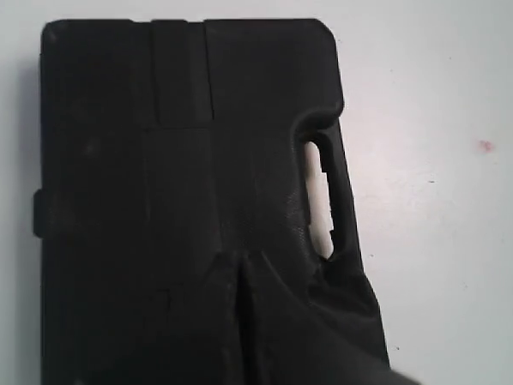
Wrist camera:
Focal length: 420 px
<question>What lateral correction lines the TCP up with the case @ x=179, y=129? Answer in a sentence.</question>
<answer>The arm's lateral step to align the jaws with the case @ x=179, y=129 is 4.0 cm to the left.</answer>
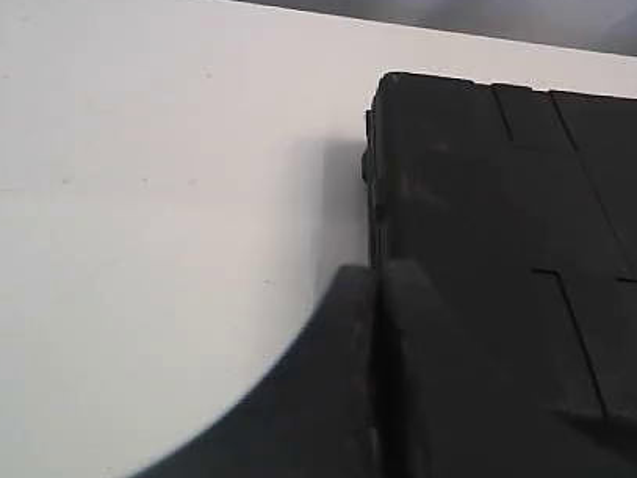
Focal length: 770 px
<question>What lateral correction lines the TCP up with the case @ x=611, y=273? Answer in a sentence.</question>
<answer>The arm's lateral step to align the jaws with the case @ x=611, y=273 is 10.3 cm to the right.</answer>
